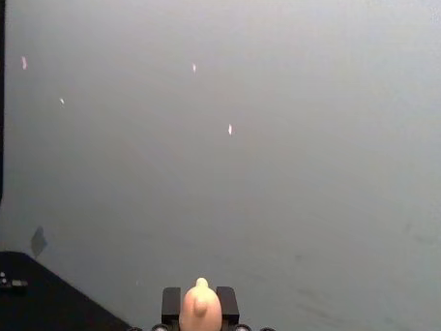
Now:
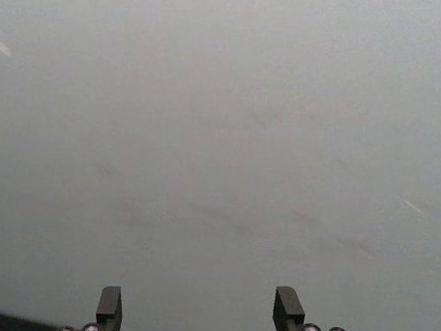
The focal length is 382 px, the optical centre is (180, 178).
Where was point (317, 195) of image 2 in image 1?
out of view
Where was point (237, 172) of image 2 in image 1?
[435, 288]
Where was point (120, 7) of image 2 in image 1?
[340, 104]
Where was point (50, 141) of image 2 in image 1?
[243, 207]
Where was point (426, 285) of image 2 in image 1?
out of view
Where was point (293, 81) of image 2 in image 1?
out of view
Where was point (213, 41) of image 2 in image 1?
[434, 152]
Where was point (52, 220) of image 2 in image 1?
[226, 276]
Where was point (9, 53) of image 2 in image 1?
[225, 125]
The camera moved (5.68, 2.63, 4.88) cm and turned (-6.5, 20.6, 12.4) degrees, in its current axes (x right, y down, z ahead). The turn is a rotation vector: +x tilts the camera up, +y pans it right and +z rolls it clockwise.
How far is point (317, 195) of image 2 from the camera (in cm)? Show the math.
Same point in image 1: out of view, so can't triangulate
Depth by eye ~ 37.3 cm
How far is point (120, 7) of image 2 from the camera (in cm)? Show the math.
Same point in image 1: (340, 104)
Lens distortion: small
Corrected for the turn = (340, 104) rotated by (6.5, -20.6, -12.4) degrees = (175, 48)
Parallax in x = 175 - 120 = 55 px
Pixels from centre = 175 - 180 = -5 px
Depth = (focal length * move right - pixels from centre * move ahead) / parallax = (382 * 5.68 - (-5) * 4.88) / 55 = (2169.76 - (-24.4)) / 55 = 2194.16 / 55 = 39.9 cm
